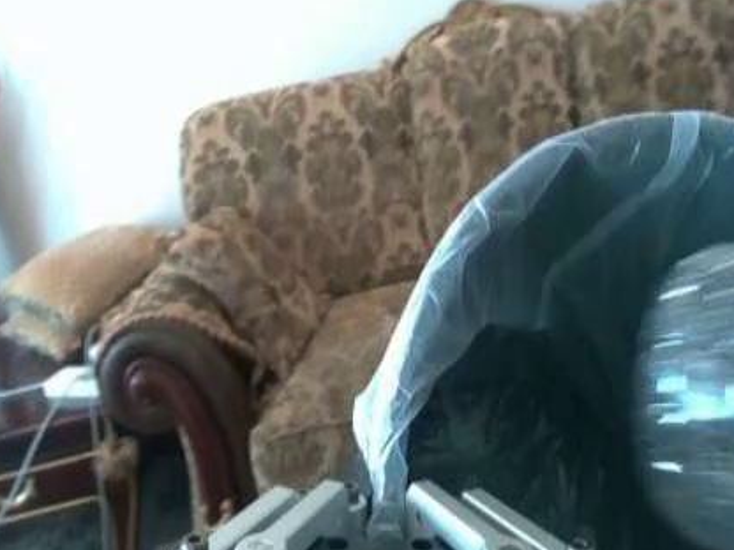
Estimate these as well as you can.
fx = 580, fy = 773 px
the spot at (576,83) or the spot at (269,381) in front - The spot at (269,381)
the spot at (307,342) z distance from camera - 1.53 metres
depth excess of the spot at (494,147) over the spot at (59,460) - 0.42 metres
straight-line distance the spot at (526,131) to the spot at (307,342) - 0.86 metres
